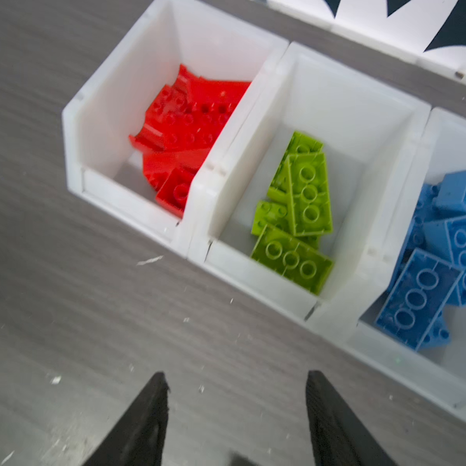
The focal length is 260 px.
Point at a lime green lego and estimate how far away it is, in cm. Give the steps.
Pixel: (308, 206)
Opposite edges: (306, 153), (311, 235)
Size in pixels = sqrt((311 - 306)^2 + (235 - 153)^2) = 82 px
Real size ≈ 6.5 cm
Distance = focal length * real size / size in pixels = 260 * 6.5 / 82 = 20.6 cm
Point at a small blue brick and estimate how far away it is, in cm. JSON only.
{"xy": [461, 196], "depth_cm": 21.0}
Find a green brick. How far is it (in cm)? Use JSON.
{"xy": [270, 211], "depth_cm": 23.7}
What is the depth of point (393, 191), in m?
0.181
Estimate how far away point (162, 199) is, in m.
0.215
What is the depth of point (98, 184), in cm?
22.0
